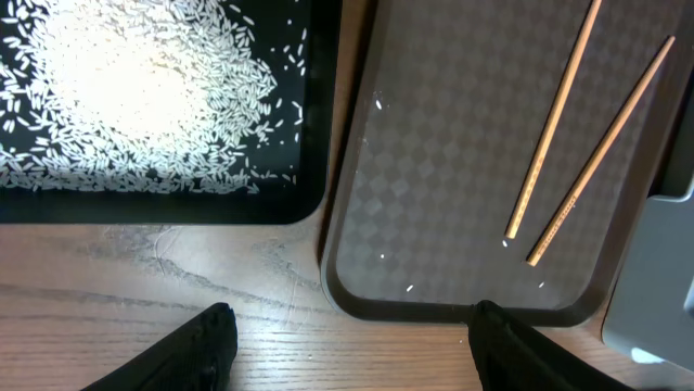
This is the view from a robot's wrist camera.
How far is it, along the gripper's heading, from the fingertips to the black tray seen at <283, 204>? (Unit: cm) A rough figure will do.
13 centimetres in the pointing direction.

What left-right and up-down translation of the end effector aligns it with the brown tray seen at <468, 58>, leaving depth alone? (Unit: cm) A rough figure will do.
9 centimetres to the right and 5 centimetres up, then it's aligned.

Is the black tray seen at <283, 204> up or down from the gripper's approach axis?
In the end effector's frame, the vertical direction toward the black tray seen at <283, 204> is down.

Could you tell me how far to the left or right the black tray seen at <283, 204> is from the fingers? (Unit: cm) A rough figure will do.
Something like 4 centimetres to the left.

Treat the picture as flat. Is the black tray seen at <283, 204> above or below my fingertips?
The black tray seen at <283, 204> appears above the fingertips in the picture.

